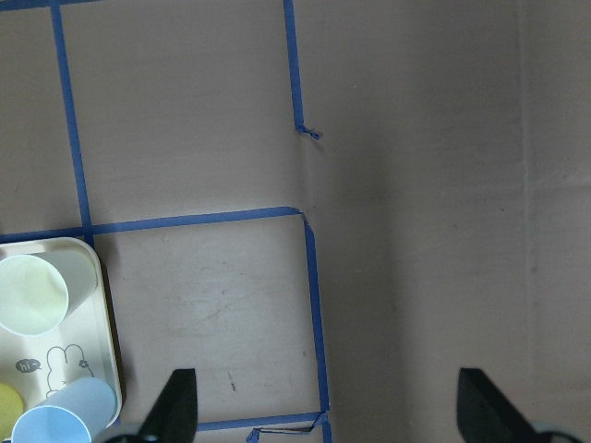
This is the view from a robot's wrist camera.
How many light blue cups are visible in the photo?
One
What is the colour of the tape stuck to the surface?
Blue
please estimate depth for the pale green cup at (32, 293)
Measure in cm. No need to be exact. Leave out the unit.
46
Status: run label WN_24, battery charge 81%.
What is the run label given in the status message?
WN_24
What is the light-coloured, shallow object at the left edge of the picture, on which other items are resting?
A tray
